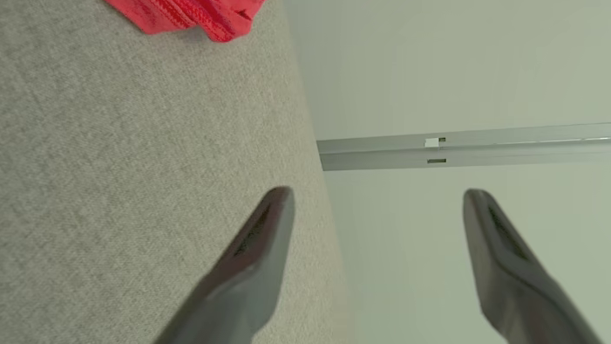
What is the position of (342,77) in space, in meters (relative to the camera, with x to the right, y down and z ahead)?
(0.065, -0.160, 0.724)

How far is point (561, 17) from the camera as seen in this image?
59.3 cm

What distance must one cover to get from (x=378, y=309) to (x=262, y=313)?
0.966 meters

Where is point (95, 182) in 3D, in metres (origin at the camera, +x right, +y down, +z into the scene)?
(-0.078, 0.004, 0.170)

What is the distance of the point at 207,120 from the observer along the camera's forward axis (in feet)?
0.783

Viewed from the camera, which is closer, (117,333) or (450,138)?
(117,333)

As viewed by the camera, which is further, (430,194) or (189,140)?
(430,194)

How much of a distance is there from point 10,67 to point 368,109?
2.105ft

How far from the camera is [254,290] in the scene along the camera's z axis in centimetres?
8.0

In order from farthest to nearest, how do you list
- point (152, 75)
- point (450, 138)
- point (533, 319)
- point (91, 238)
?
1. point (450, 138)
2. point (152, 75)
3. point (91, 238)
4. point (533, 319)

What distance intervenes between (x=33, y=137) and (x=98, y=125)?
0.086 ft

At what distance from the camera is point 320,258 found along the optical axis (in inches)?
17.19

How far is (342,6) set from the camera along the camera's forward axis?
26.13 inches

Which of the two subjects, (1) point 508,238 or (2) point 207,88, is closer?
(1) point 508,238

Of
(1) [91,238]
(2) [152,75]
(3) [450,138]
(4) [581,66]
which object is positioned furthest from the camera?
(3) [450,138]

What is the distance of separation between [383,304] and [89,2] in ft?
3.042

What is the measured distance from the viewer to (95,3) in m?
0.170

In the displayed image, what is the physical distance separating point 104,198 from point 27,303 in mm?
44

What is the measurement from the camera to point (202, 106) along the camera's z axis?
0.775ft

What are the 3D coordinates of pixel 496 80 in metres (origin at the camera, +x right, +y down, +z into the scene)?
(0.310, -0.149, 0.665)

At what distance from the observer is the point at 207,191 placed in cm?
23.8

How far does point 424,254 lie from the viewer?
0.879 m
